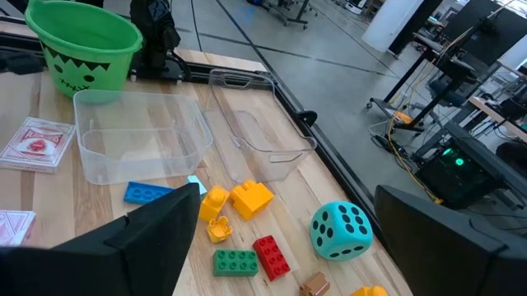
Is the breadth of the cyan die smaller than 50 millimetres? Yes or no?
no
